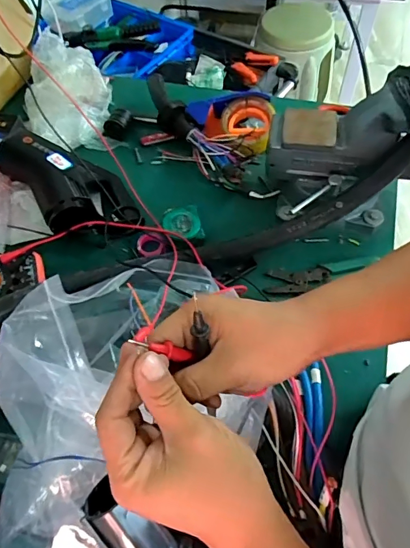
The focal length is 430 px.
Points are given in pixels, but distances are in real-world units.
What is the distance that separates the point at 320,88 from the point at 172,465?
69.76 inches

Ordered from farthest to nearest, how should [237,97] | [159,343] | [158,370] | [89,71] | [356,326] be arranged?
[89,71]
[237,97]
[356,326]
[159,343]
[158,370]

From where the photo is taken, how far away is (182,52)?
1.113 m

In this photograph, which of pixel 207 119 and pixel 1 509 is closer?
pixel 1 509

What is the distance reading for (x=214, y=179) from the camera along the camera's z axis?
68.8cm

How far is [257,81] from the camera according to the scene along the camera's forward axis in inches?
42.27

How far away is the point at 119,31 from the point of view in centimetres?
104.4

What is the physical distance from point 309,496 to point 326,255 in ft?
1.086

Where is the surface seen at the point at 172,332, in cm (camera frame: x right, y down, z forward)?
(-2.2, 4.0, 29.3)

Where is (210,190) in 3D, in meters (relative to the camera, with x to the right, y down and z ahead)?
(0.009, -0.143, 0.732)

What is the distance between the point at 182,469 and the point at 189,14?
2090 mm

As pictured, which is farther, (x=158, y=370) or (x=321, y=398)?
(x=321, y=398)

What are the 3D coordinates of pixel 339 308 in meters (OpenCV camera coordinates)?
(0.098, 0.025, 0.316)

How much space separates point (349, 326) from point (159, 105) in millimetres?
623

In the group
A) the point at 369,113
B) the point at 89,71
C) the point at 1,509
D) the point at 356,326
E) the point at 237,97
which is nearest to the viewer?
the point at 356,326

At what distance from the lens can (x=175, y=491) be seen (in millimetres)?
234

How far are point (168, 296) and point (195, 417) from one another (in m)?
0.306

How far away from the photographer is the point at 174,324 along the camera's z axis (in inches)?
11.65

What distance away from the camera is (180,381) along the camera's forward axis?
0.922 feet

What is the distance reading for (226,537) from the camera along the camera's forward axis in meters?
0.237

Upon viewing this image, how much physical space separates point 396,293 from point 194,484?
201mm

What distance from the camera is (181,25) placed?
111.5 cm

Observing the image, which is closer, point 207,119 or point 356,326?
point 356,326
